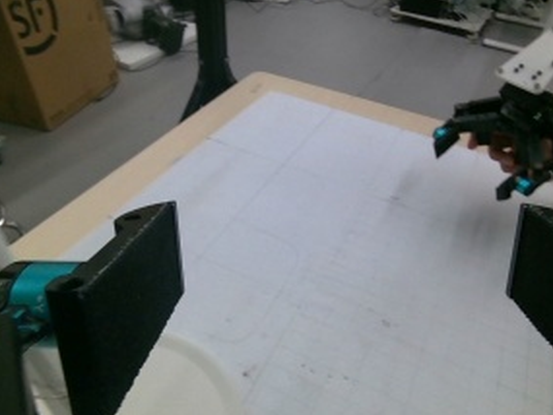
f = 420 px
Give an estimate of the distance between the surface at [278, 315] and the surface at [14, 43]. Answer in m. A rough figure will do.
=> 1.6 m
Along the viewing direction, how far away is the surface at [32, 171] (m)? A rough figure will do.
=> 1.6 m
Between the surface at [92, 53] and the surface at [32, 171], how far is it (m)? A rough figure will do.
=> 0.6 m
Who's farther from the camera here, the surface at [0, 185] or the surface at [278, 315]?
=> The surface at [0, 185]
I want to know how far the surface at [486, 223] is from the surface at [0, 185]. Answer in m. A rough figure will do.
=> 1.6 m
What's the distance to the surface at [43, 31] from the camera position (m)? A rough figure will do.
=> 1.6 m
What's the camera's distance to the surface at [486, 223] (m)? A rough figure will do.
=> 0.5 m
